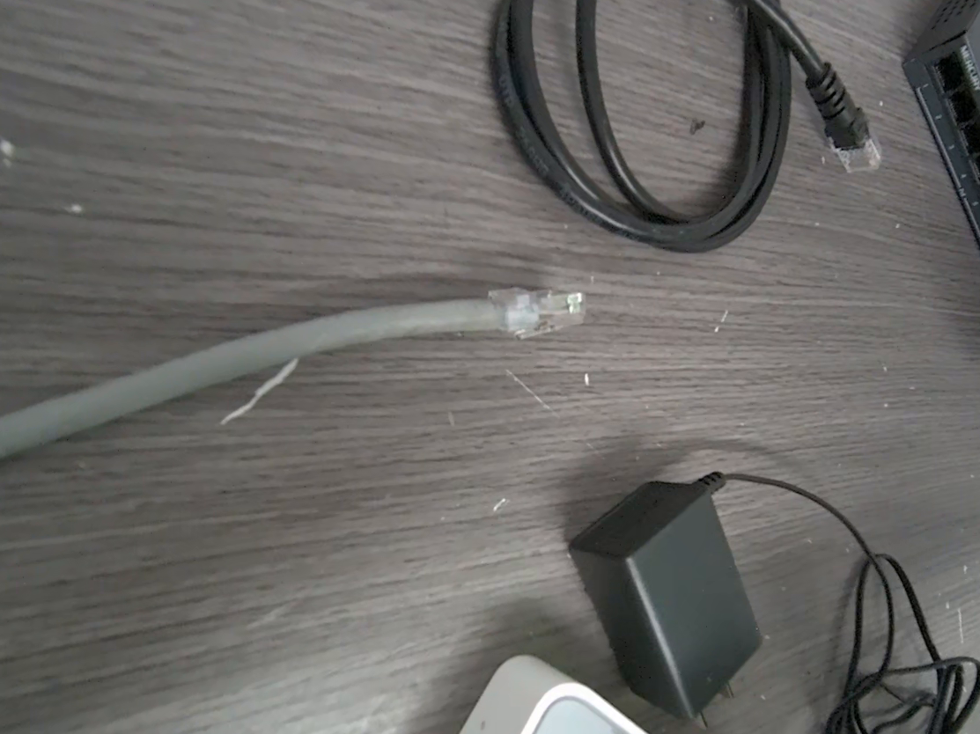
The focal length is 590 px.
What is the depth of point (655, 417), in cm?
18.3
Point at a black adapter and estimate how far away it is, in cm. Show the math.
Location: (652, 556)
Edges: (604, 628), (738, 571)
Size in pixels = √((738 - 604)² + (628 - 571)²) = 146 px
Real size ≈ 3.9 cm
Distance from the camera = focal length · real size / size in pixels = 590 · 3.9 / 146 = 15.8 cm
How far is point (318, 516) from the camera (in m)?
0.132
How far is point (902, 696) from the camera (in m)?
0.252
